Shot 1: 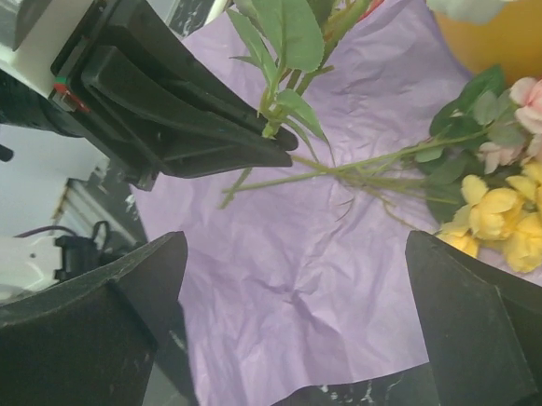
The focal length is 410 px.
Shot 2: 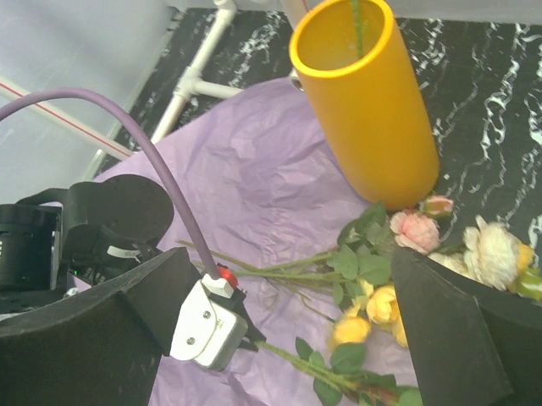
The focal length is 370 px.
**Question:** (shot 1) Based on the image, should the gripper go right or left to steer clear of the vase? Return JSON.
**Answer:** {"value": "left"}

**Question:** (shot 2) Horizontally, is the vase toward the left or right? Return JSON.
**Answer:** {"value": "right"}

